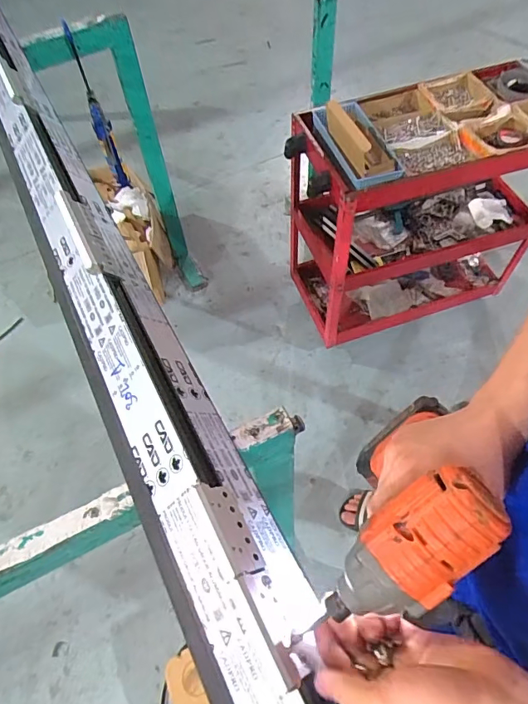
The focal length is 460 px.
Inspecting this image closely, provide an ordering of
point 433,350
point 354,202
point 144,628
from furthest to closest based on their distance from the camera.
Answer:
point 433,350 > point 144,628 > point 354,202

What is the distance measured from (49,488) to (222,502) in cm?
115.3

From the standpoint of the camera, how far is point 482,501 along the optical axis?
283mm

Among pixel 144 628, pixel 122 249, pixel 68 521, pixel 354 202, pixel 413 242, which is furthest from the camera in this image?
pixel 413 242

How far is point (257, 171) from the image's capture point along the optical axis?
7.694ft

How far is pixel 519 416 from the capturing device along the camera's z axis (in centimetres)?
35.3

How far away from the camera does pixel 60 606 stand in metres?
1.23

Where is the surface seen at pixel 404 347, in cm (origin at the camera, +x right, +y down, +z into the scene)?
(48.6, -1.6, 158.8)

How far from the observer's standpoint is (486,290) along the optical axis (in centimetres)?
159.1

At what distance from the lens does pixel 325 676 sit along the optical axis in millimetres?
325

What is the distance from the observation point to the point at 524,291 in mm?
1736

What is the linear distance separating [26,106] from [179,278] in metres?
1.02

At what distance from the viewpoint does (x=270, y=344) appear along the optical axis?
65.43 inches

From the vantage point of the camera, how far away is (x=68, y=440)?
1419mm

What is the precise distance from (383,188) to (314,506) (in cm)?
87.8

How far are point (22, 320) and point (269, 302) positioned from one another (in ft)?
3.13

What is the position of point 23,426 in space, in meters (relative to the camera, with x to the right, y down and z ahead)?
(-0.803, 0.248, 1.538)

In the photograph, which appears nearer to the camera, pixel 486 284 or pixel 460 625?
pixel 460 625

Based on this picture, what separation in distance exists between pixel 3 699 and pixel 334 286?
4.357 feet

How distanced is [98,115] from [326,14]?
2.685 feet

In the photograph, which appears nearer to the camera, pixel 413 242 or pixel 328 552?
pixel 328 552

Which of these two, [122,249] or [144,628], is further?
[144,628]

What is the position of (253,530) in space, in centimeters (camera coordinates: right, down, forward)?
(-0.9, 16.3, 42.1)
